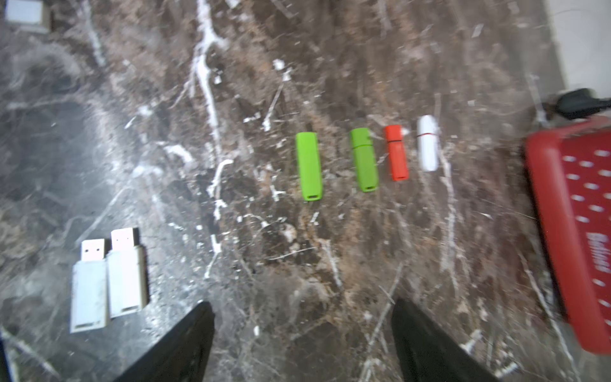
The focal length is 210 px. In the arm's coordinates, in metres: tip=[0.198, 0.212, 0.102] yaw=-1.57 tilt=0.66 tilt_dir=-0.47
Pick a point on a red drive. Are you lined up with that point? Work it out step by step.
Red drive: pixel (399, 171)
Going straight down, the gripper lands at: (270, 266)
Offset right in the picture ≈ 0.131 m
Offset up in the picture ≈ 0.083 m
Picture right, in the arm's axes = (cos(yaw), sin(yaw)) = (cos(-1.57), sin(-1.57)) = (0.001, -1.000)
Picture up, in the arm's axes = (-sin(yaw), cos(yaw)) = (1.000, 0.001)
Move = offset right × picture right + offset up × picture up = 0.131 × (0.001, -1.000) + 0.083 × (1.000, 0.001) = (0.083, -0.131) m
Goal = tip + move = (0.198, 0.212) + (0.083, -0.131) = (0.281, 0.081) m
Distance to move = √(0.083² + (-0.131)²) = 0.155 m
Lined up (within 0.02 m)? 0.155 ≥ 0.02, so no
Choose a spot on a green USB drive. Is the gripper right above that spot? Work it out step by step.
Green USB drive: pixel (308, 159)
Going straight down, the gripper lands at: (270, 266)
Offset right in the picture ≈ 0.030 m
Offset up in the picture ≈ 0.086 m
Picture right, in the arm's axes = (cos(yaw), sin(yaw)) = (cos(-1.57), sin(-1.57)) = (0.001, -1.000)
Picture up, in the arm's axes = (-sin(yaw), cos(yaw)) = (1.000, 0.001)
Move = offset right × picture right + offset up × picture up = 0.030 × (0.001, -1.000) + 0.086 × (1.000, 0.001) = (0.086, -0.030) m
Goal = tip + move = (0.198, 0.212) + (0.086, -0.030) = (0.284, 0.182) m
Distance to move = √(0.086² + (-0.030)²) = 0.091 m
Lined up (within 0.02 m)? 0.091 ≥ 0.02, so no
